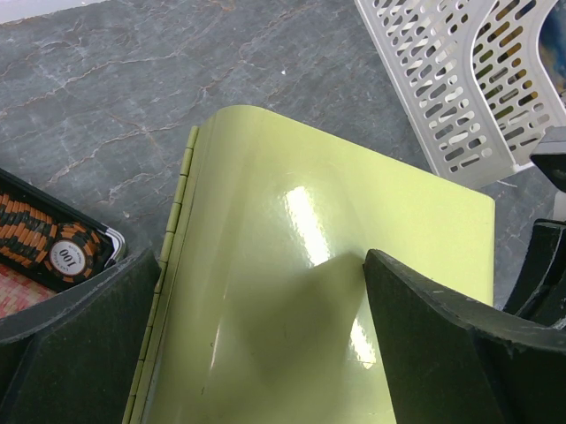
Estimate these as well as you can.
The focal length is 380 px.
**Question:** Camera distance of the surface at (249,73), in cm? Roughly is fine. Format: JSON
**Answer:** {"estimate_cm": 38}

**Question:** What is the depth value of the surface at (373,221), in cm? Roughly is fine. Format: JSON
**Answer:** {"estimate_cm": 16}

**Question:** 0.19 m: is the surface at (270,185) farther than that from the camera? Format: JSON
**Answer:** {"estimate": false}

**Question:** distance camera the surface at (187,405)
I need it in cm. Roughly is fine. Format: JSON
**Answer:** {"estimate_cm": 12}

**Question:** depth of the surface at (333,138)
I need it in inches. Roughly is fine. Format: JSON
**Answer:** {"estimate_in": 6}

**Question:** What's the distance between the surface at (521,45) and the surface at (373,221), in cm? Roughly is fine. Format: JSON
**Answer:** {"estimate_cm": 33}

